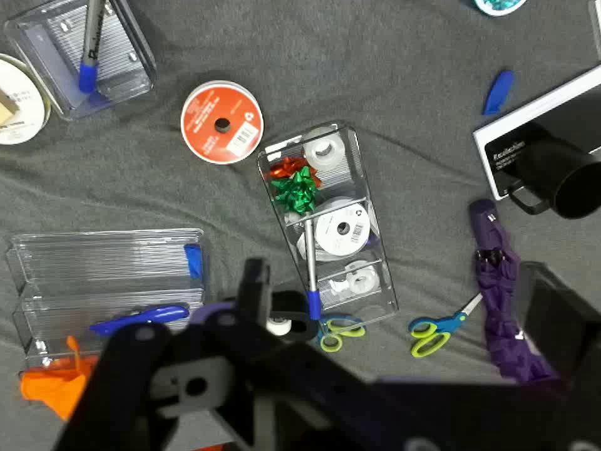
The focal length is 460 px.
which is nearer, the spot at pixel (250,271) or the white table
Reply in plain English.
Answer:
The camera can't see the white table from here.
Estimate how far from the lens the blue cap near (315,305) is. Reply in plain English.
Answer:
The range from the camera to the blue cap near (315,305) is 710 mm.
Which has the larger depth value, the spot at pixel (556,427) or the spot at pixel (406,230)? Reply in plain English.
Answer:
Between the spot at pixel (556,427) and the spot at pixel (406,230), the one lying at greater depth is the spot at pixel (406,230).
